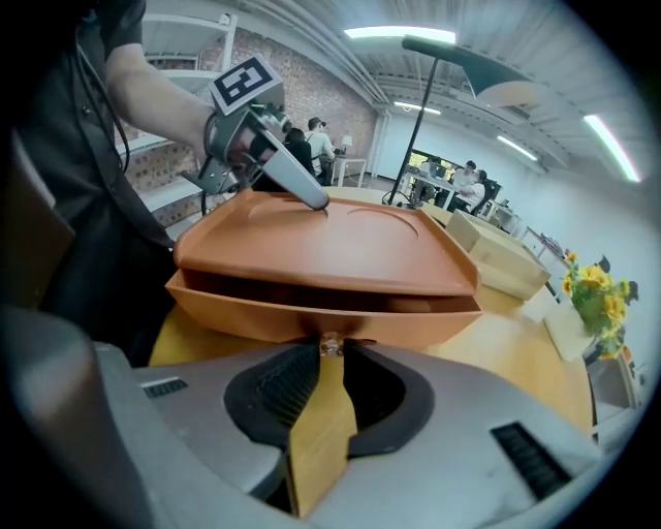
What is the distance between the camera and pixel <423, 242>? Give it in inches. Round it.
Pixel <423, 242> lies at roughly 6 inches from the camera.

Could you check if pixel <394, 216> is closer to the camera than 10 inches?
Yes

Work out how far pixel <269, 254> is from the camera's viewpoint. Give it in inches. Round it.
Pixel <269, 254> is at a depth of 4 inches.

What's the z-distance of pixel <457, 257> from the camera? Give it in inches. Round it.
Along the camera's viewing axis, pixel <457, 257> is 5 inches out.

Along the viewing direction, how far away is pixel <381, 225>? Give it in inches. Round it.
Along the camera's viewing axis, pixel <381, 225> is 6 inches out.

For this image, determine the depth of pixel <222, 230>. Give it in inches. Round it.
From the lens, pixel <222, 230> is about 5 inches away.

What distance is pixel <313, 185> from the camera at? Give it in inches. Round it.
The distance between the camera and pixel <313, 185> comes out to 6 inches.

Using depth, how far is pixel <457, 257> from pixel <381, 225>? Give it in inches. Round it.
The distance separating pixel <457, 257> and pixel <381, 225> is roughly 3 inches.

